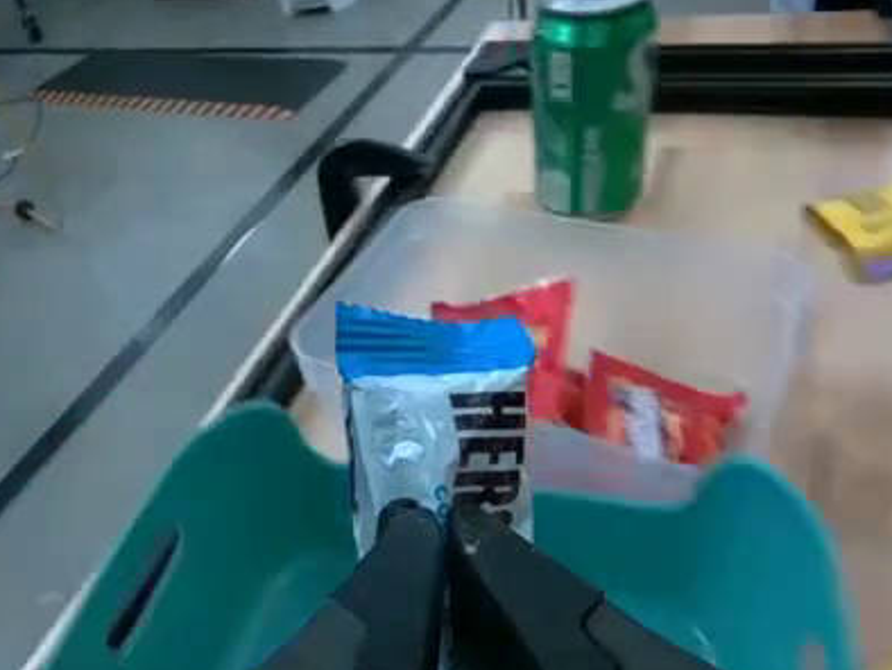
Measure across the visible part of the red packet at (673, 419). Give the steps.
Actual size ≈ 5.9 cm
Edges: (584, 394), (725, 434)
Size in the image = √((725 - 584)² + (434 - 394)²) = 147 px
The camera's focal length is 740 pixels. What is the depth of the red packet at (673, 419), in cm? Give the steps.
Depth = focal length × actual size / size in the image = 740 × 5.9 / 147 = 29.7 cm
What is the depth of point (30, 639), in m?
1.30
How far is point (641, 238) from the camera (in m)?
0.32
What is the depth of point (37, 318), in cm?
204.3
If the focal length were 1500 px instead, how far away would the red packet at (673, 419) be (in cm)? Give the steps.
Depth = focal length × actual size / size in the image = 1500 × 5.9 / 147 = 60.2 cm
